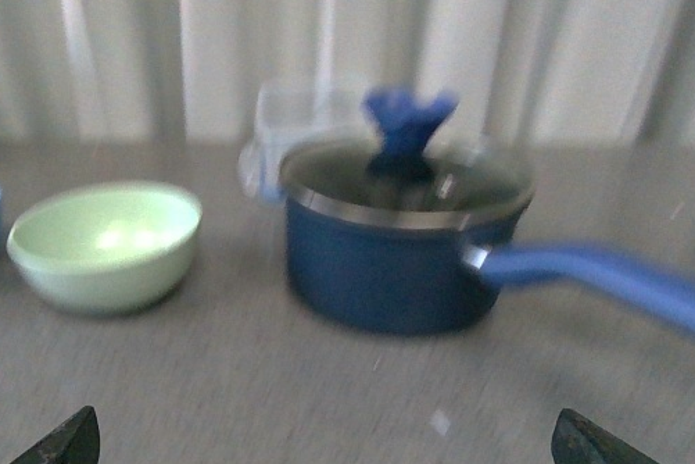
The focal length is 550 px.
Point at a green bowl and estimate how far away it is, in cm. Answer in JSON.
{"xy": [110, 246], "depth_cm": 45.1}
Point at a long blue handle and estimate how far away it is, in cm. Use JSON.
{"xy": [579, 267], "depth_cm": 26.9}
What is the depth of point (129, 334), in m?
0.359
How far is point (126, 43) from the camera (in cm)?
69.4
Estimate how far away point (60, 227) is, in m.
0.426
